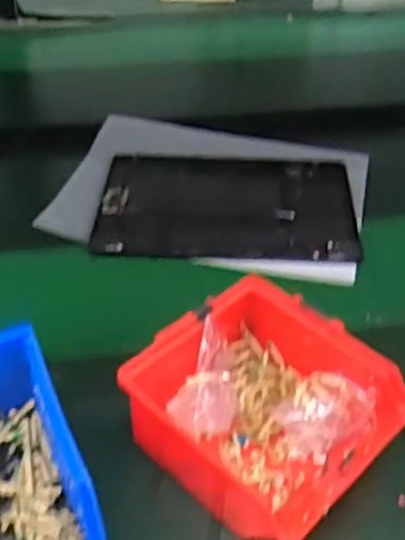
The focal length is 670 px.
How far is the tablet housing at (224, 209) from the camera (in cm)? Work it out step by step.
Endpoints: (98, 206), (355, 213)
Actual span ≈ 23.7 cm
Span in the image = √((355 - 98)² + (213 - 206)²) = 257 px
Depth = focal length · actual span / span in the image = 670 · 23.7 / 257 = 61.8 cm
